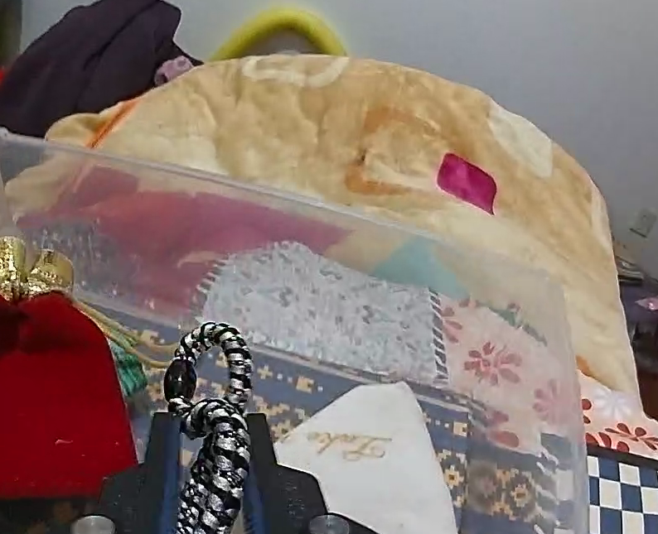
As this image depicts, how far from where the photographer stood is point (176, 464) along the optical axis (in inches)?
3.65

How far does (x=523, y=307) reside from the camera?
0.638ft

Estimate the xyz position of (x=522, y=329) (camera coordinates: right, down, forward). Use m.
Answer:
(0.079, 0.023, 0.196)

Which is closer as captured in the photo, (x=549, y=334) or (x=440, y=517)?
(x=440, y=517)

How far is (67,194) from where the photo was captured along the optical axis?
0.20m

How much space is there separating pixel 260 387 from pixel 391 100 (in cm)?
56.1

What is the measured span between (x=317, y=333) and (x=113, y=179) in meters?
0.11

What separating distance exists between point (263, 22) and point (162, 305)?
132.4 centimetres

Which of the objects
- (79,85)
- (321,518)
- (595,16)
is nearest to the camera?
(321,518)

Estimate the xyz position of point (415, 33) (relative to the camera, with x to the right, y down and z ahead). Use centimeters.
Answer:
(27.4, -65.2, 133.5)

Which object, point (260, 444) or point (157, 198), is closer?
point (260, 444)

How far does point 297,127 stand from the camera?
663 mm

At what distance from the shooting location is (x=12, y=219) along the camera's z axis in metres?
0.22

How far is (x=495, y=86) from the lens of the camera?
1389 millimetres

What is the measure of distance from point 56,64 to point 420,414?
2.474 ft

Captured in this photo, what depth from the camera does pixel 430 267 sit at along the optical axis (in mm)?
196

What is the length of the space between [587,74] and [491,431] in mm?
1456

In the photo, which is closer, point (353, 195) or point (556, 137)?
point (353, 195)

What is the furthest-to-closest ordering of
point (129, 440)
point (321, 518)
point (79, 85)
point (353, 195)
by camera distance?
point (79, 85) > point (353, 195) > point (129, 440) > point (321, 518)

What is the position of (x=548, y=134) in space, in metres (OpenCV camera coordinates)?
(0.690, -0.405, 1.441)

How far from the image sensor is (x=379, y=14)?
4.309 feet

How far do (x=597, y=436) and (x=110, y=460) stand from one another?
227mm

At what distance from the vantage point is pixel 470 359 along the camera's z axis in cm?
21.8
